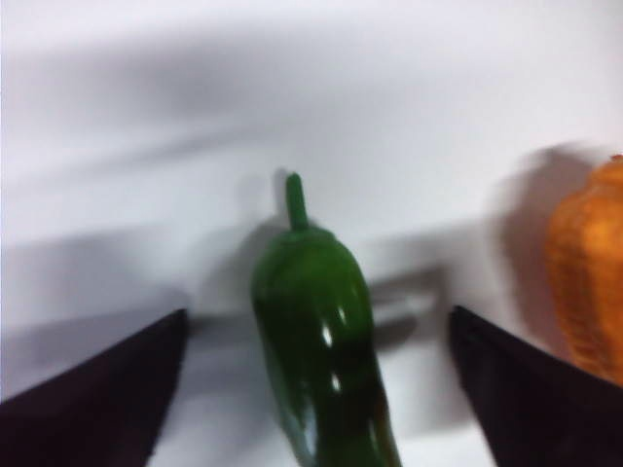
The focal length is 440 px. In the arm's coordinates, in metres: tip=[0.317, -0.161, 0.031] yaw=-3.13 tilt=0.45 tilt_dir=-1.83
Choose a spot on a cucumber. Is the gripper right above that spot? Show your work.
Cucumber: pixel (321, 350)
Spot straight below the gripper: (318, 323)
Offset right in the image ≈ -0.002 m
Offset up in the image ≈ -0.004 m
Image right, in the arm's axes = (cos(yaw), sin(yaw)) = (cos(-3.13), sin(-3.13)) = (-1.000, -0.012)
Image up, in the arm's axes = (-sin(yaw), cos(yaw)) = (0.012, -1.000)
Move = offset right × image right + offset up × image up = -0.002 × (-1.000, -0.012) + (-0.004) × (0.012, -1.000) = (0.002, 0.004) m
New position = tip + move = (0.317, -0.161) + (0.002, 0.004) = (0.319, -0.157) m
Distance to move = √(0.002² + 0.004²) = 0.004 m
Lined up (within 0.02 m)? 0.004 < 0.02, so yes
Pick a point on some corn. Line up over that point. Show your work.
Corn: pixel (588, 272)
Spot straight below the gripper: (318, 323)
Offset right in the image ≈ 0.066 m
Offset up in the image ≈ 0.014 m
Image right, in the arm's axes = (cos(yaw), sin(yaw)) = (cos(-3.13), sin(-3.13)) = (-1.000, -0.012)
Image up, in the arm's axes = (-sin(yaw), cos(yaw)) = (0.012, -1.000)
Move = offset right × image right + offset up × image up = 0.066 × (-1.000, -0.012) + 0.014 × (0.012, -1.000) = (-0.066, -0.015) m
New position = tip + move = (0.317, -0.161) + (-0.066, -0.015) = (0.251, -0.176) m
Distance to move = √((-0.066)² + (-0.015)²) = 0.068 m
Lined up before the move (within 0.02 m)? 0.068 ≥ 0.02, so no
